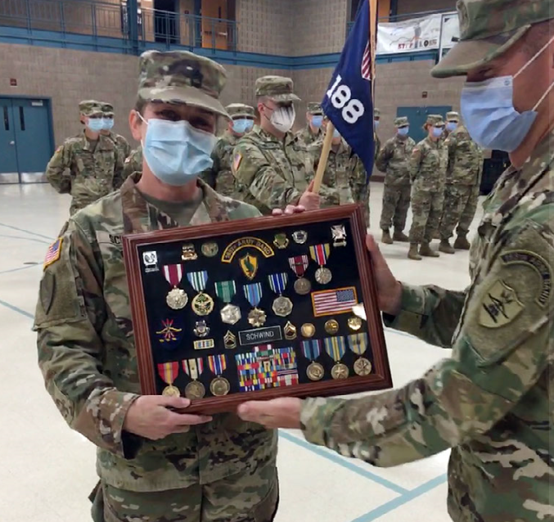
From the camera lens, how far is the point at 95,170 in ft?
19.1

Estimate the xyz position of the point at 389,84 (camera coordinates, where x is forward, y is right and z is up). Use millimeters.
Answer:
(16172, 3330, 5199)

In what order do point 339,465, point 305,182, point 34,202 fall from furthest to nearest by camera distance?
point 34,202 → point 305,182 → point 339,465

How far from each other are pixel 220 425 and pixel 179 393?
0.25 m

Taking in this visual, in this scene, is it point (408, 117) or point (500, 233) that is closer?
point (500, 233)

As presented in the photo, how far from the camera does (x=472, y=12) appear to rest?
1.05 m

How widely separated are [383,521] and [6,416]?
7.22ft

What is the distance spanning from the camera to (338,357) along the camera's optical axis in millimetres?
1262

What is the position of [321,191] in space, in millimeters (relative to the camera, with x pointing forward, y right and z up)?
(5570, 449, 702)

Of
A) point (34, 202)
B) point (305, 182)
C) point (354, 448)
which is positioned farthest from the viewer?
point (34, 202)

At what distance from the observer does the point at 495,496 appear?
3.66 ft

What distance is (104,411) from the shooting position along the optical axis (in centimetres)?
121

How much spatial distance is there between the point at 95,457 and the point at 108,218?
1.87 meters

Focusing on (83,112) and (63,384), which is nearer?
(63,384)

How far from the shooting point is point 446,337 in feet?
4.88

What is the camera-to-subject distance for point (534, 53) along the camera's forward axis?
1012 millimetres

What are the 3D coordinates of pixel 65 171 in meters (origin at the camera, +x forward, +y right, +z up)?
(5.75, -2.21, 0.94)

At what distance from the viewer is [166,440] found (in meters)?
1.38

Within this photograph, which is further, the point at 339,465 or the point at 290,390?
the point at 339,465

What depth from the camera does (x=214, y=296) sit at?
1252mm

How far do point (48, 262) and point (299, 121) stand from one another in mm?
18273

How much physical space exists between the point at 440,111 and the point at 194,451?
590 inches

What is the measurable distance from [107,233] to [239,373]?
49 centimetres
